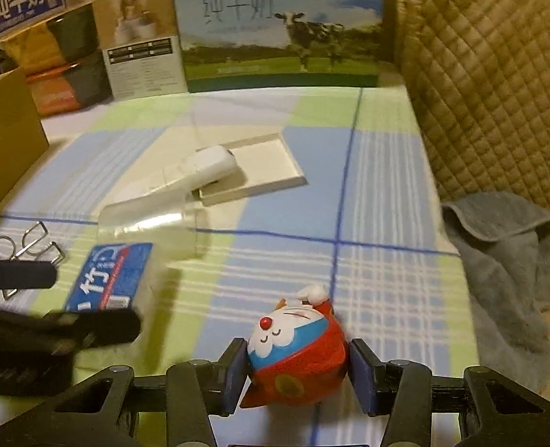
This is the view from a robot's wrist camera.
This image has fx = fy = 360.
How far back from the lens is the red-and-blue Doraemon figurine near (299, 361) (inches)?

Estimated at 4.4 in.

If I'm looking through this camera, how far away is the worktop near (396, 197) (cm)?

It's roughly 28.9 cm from the lens.

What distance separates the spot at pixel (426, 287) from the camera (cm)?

The camera is 21.9 cm from the spot at pixel (426, 287).

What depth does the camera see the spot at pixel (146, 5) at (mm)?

The depth is 418 mm.

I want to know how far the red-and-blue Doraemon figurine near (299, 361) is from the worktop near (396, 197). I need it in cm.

They're about 21.2 cm apart.

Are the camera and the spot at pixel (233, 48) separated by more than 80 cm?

no

